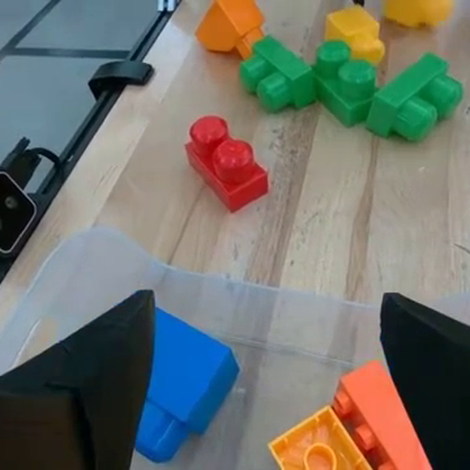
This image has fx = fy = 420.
Tell me how far the end effector's fingertips are from the yellow block at x=353, y=28. No need to be exact.
=> Approx. 12 inches.
For the blue block at x=193, y=366, what's the left/right correction for the gripper? No need to be exact.
=> Left by 1 inch.
Camera distance of the blue block at x=193, y=366? No need to be exact.
=> Approx. 8 inches.
